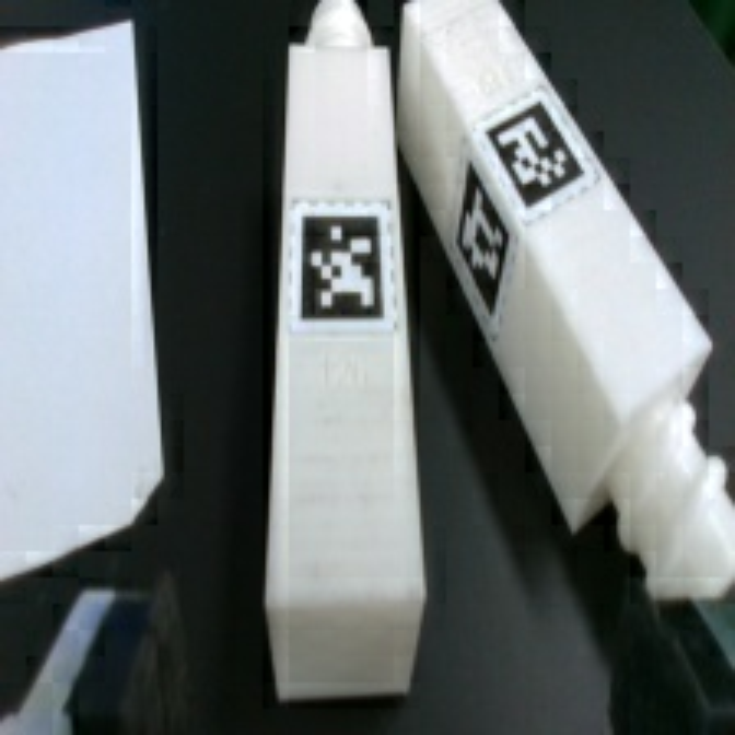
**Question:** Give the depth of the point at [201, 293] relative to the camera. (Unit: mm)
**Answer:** 161 mm

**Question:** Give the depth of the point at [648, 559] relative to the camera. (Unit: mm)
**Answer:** 123 mm

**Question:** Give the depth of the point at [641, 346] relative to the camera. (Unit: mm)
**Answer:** 123 mm

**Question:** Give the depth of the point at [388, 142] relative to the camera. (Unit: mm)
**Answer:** 142 mm

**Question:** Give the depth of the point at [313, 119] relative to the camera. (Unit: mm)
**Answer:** 144 mm

